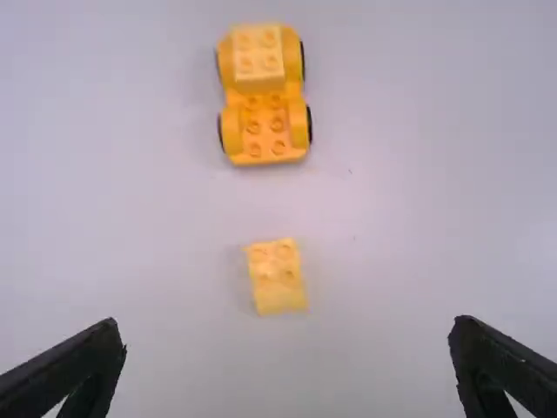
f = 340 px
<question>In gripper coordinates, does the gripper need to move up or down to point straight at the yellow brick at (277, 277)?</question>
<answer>Down</answer>
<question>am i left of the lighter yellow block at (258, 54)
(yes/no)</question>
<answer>No</answer>
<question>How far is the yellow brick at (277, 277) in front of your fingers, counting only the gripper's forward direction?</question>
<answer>Around 0.102 meters</answer>
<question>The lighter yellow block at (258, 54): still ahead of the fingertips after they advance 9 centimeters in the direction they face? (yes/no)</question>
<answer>Yes</answer>
